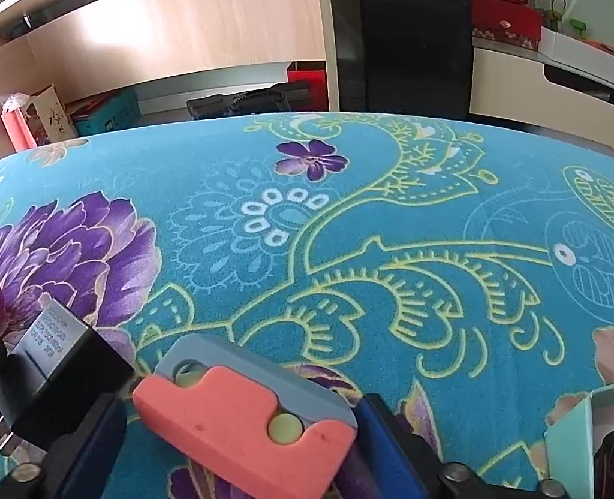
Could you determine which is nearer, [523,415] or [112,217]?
[523,415]

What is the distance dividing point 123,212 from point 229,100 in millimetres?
1042

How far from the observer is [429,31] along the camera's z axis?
0.896 m

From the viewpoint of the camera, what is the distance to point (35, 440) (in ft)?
0.298

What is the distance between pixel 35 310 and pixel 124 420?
10.7cm

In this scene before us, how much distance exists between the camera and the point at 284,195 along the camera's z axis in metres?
0.198

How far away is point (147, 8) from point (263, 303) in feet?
4.435

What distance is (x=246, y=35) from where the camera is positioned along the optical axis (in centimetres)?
110.9

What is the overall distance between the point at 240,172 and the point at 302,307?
106mm

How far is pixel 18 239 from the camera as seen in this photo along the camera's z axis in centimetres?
19.9

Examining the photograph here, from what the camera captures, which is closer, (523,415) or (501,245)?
(523,415)

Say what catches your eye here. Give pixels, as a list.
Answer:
- mint box [569, 430]

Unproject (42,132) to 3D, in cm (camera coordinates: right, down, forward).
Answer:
(-87.9, -44.8, 98.9)

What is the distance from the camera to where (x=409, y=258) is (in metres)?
0.164

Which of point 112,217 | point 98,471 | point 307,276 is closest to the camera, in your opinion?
point 98,471

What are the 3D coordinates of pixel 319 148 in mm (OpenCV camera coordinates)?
(10, -64, 229)

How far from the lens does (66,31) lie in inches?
41.10

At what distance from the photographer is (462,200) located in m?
0.191
